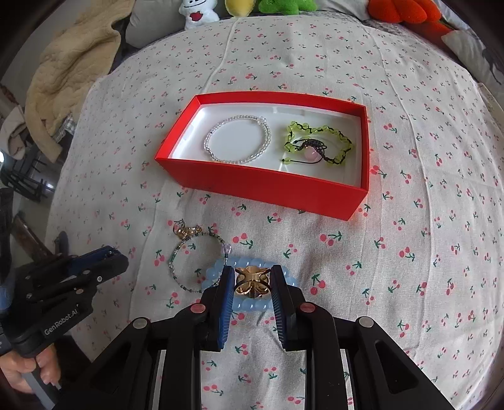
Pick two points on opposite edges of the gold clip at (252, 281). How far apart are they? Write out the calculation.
Real size ~ 2.6 cm
Edge pixels: (252, 265), (252, 298)
Apparent size = 298 - 265 = 33 px
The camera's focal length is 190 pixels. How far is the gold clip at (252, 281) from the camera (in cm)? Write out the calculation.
Depth = focal length * real size / apparent size = 190 * 2.6 / 33 = 15.0 cm
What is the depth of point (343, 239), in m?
0.15
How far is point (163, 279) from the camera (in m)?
0.17
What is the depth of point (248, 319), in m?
0.15
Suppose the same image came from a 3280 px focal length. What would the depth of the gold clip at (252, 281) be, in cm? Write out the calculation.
Depth = focal length * real size / apparent size = 3280 * 2.6 / 33 = 258.4 cm
